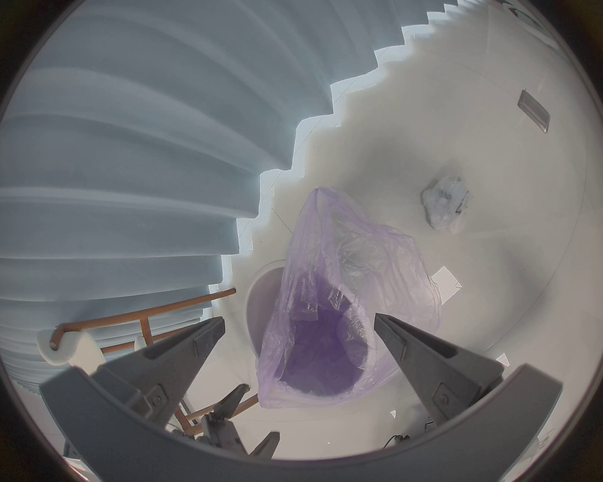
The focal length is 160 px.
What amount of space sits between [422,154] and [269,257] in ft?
1.80

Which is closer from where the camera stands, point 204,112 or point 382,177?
point 204,112

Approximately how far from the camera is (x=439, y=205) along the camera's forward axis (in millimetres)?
263

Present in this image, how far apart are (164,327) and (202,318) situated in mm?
254

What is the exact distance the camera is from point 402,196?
339mm

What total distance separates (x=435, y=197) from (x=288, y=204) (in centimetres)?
41.0

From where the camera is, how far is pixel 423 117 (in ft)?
0.95

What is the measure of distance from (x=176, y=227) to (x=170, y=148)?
232mm

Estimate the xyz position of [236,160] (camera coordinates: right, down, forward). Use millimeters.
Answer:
(-192, -244, 435)

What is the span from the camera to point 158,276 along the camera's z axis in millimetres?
466

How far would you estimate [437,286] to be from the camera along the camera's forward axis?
292 mm

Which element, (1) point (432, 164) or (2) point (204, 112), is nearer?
(2) point (204, 112)

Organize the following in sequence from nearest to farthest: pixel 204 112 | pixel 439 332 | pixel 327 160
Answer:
pixel 204 112 → pixel 439 332 → pixel 327 160

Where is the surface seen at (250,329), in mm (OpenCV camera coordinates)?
(-92, 158, 266)

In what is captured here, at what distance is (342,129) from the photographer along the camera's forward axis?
0.42 metres

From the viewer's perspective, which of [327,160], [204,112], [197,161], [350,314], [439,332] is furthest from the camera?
[327,160]

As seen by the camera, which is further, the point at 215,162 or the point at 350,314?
the point at 215,162

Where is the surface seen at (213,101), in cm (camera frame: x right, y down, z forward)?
(-17.1, -27.4, 23.1)

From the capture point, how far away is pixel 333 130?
43.3 centimetres

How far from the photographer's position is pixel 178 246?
42.1 cm

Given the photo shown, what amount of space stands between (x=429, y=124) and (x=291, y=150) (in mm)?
394

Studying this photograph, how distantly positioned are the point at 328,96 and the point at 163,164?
0.45 meters

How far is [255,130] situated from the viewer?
330 mm
